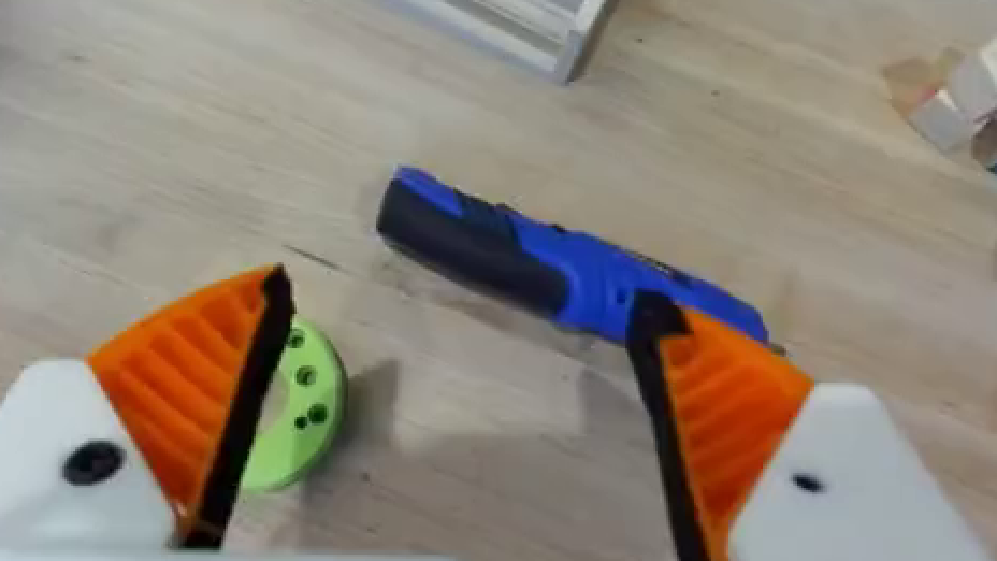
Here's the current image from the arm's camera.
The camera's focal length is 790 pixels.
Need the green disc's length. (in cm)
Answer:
Around 7 cm long.
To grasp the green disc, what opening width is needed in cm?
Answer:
I'd estimate 3 cm.
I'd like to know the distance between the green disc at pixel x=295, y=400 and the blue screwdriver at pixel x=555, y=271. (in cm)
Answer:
Somewhere around 14 cm.
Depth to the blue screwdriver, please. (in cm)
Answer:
The depth is 37 cm.
